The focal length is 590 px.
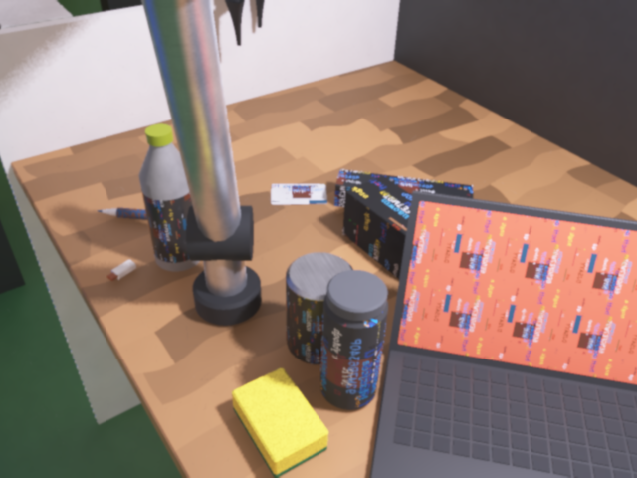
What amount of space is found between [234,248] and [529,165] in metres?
0.597

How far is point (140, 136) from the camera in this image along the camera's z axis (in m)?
1.049

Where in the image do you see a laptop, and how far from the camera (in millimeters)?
(535, 344), 637 millimeters

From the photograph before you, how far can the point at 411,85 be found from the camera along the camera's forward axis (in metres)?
1.247

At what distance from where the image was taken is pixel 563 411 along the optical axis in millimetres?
610

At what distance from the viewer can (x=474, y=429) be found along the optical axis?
591 mm

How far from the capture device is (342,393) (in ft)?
1.962

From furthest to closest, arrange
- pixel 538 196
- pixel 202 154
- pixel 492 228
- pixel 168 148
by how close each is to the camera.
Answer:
pixel 538 196 > pixel 168 148 > pixel 492 228 > pixel 202 154

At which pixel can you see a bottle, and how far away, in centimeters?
(165, 199), 70.9 centimeters

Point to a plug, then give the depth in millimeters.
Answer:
(121, 270), 765 millimeters

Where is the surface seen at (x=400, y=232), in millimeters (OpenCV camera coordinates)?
(103, -8, 737)

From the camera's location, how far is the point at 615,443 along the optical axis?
0.581 meters

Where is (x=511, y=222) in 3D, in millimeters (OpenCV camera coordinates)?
(199, -17, 607)

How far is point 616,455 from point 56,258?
971 millimetres

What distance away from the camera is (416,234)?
2.060 feet

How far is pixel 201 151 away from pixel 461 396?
0.365 meters

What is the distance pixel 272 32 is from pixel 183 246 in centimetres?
55.1

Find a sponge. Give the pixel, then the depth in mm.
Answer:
(280, 422), 571 mm

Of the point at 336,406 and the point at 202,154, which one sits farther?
the point at 336,406

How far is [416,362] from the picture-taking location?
65.5cm

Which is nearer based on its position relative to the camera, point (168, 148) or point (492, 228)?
point (492, 228)
